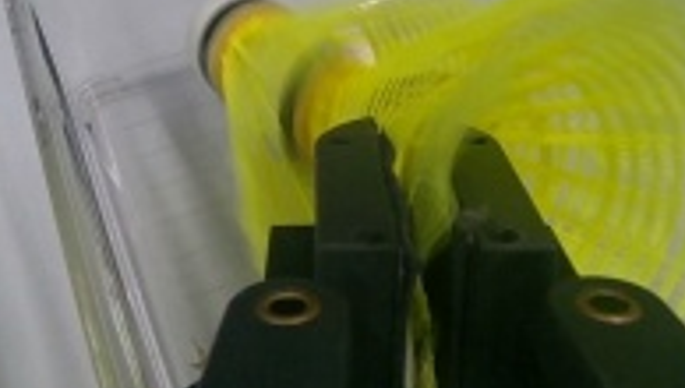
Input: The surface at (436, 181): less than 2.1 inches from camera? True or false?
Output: false
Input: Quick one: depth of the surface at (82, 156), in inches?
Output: 7.6 inches
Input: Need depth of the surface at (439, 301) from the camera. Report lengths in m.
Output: 0.082 metres
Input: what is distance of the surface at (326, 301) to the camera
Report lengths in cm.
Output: 7.0 centimetres
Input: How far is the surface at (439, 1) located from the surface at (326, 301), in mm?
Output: 178 millimetres
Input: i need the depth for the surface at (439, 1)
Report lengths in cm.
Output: 23.2 centimetres
